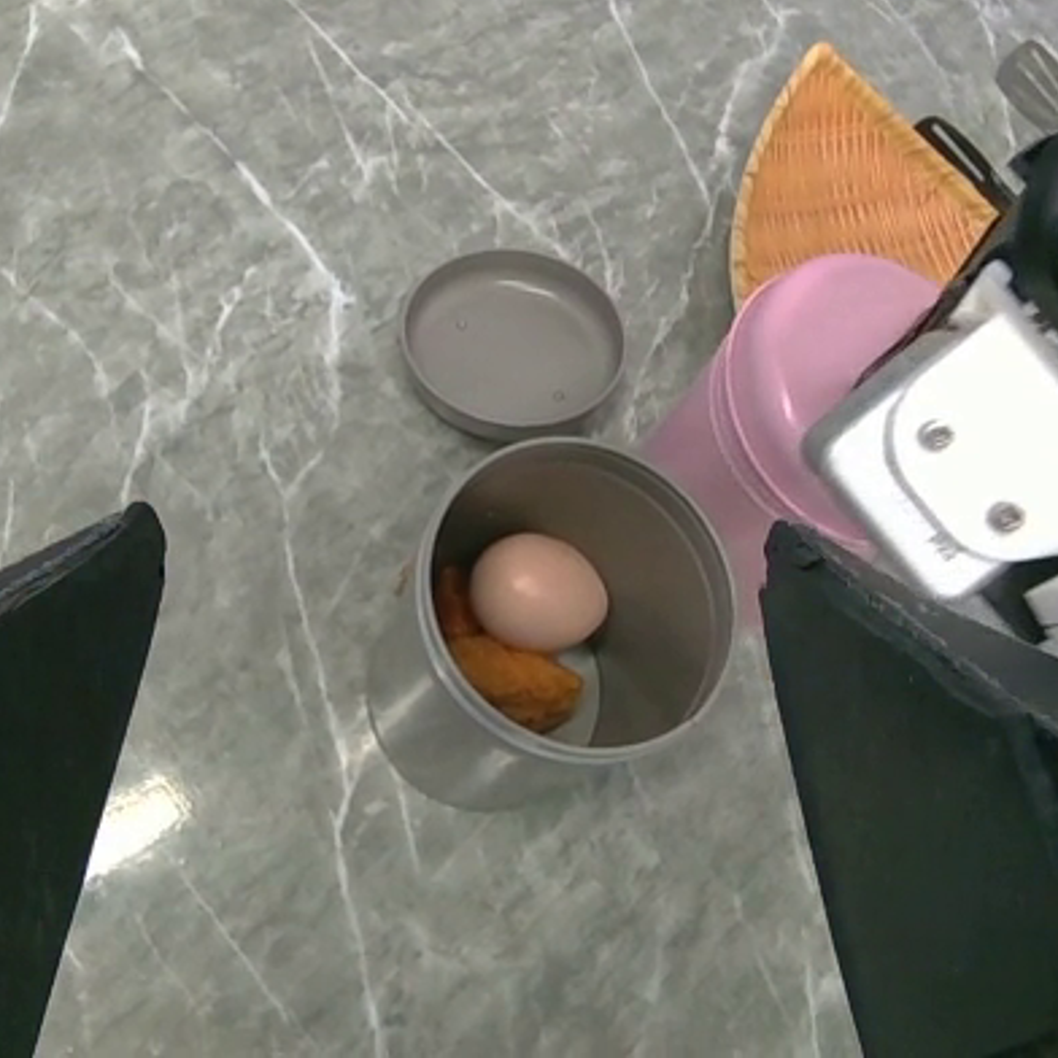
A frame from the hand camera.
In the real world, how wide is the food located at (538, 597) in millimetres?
55
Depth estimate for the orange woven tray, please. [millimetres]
628
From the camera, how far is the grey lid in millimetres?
545
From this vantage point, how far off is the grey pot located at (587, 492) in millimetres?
396
